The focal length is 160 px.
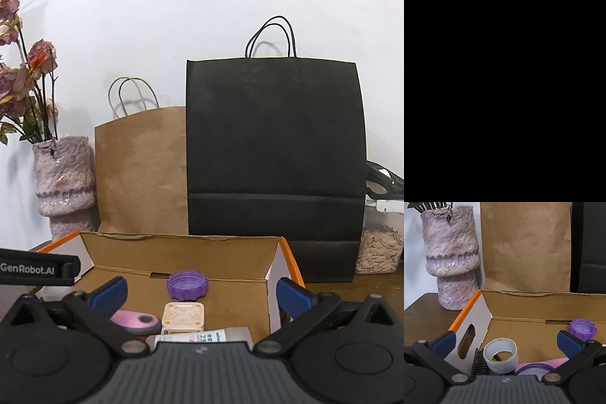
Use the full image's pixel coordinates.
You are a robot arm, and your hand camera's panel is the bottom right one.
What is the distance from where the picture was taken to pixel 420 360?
0.077 metres

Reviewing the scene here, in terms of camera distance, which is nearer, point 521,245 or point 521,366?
point 521,366

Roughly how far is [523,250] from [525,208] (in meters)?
0.095

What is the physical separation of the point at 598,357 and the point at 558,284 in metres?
0.268

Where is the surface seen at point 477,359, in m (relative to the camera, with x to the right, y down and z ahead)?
(-0.040, 0.083, 0.220)

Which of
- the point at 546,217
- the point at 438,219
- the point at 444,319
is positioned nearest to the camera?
the point at 438,219

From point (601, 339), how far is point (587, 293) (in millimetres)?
99

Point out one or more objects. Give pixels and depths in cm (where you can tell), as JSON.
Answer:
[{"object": "black comb", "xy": [478, 363], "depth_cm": 21.4}, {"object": "brown paper bag", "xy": [525, 242], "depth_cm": 31.7}, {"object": "blue-rimmed lid", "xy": [529, 370], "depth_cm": 19.3}, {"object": "tape roll", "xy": [501, 355]}, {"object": "open cardboard box", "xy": [474, 312], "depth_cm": 27.0}, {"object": "purple vase", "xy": [450, 257], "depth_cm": 30.5}]

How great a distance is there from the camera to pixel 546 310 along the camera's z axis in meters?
0.314

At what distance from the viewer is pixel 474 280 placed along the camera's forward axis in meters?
0.392

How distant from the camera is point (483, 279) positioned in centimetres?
43.4

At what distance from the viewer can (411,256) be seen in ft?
1.521

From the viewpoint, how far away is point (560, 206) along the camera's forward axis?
27.1 centimetres

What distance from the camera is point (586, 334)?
0.822 feet

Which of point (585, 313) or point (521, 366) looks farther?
point (585, 313)

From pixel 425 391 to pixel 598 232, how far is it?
1.064 feet

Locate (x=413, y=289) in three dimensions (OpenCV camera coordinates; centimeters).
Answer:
(-34.6, -4.8, 52.9)

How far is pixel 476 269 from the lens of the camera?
16.28 inches
